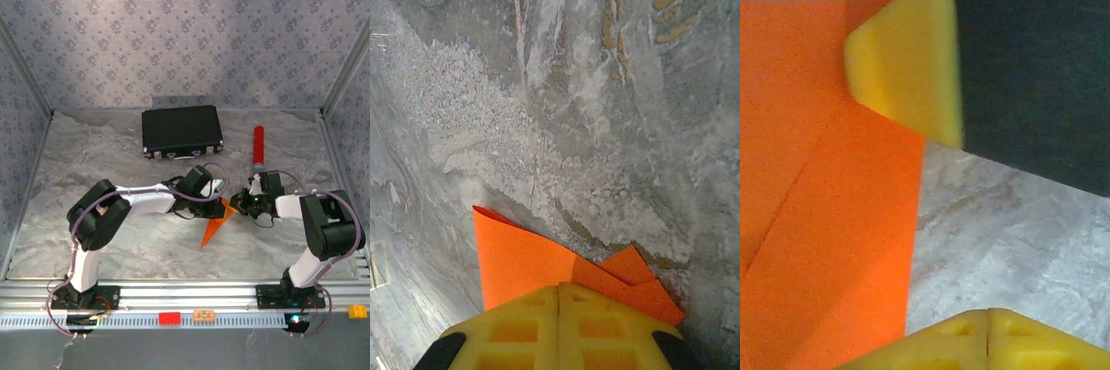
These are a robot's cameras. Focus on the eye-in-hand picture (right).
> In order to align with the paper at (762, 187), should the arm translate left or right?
I'm going with left.
